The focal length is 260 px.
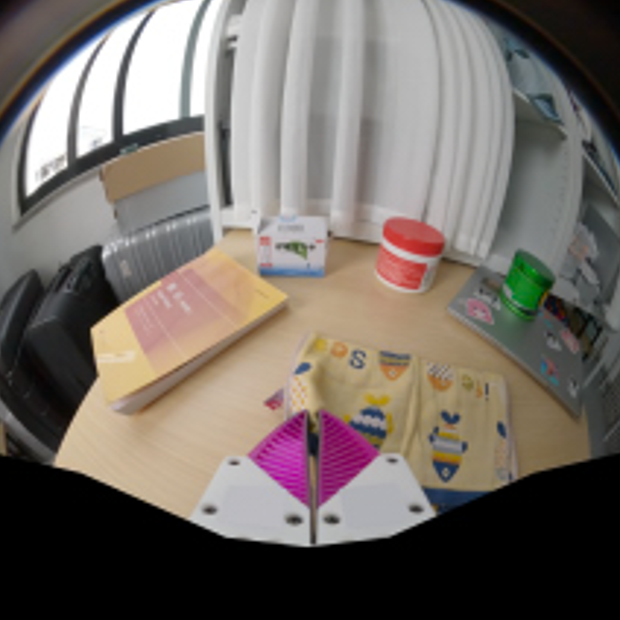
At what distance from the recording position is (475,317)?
1.009 ft

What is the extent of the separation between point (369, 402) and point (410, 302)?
18.2 cm

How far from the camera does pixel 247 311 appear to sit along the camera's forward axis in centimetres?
29.0

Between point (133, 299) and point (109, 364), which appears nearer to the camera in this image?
point (109, 364)

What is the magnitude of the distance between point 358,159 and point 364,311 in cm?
23.7

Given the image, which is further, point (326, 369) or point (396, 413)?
point (326, 369)

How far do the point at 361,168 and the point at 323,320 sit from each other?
264mm

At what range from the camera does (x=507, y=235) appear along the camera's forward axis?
52.9cm

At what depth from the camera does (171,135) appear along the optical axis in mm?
724

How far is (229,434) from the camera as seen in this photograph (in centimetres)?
20.0

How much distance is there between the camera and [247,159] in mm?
349

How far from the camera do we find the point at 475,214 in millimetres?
339

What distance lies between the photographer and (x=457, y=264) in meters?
0.446

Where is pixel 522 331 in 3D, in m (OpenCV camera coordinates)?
(0.325, 0.031, 0.287)

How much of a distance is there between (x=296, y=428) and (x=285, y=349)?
6.31 inches

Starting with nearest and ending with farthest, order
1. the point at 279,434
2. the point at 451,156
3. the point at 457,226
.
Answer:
the point at 279,434 < the point at 451,156 < the point at 457,226

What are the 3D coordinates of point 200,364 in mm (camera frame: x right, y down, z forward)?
(-114, 56, 246)

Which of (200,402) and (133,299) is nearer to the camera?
(200,402)

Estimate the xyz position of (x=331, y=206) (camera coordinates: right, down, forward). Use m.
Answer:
(0.035, -0.166, 0.385)

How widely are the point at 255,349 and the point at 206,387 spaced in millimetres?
70

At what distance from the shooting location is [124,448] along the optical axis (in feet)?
0.546

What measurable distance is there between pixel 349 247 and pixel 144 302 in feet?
1.183

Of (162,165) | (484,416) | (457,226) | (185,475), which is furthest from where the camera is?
(162,165)
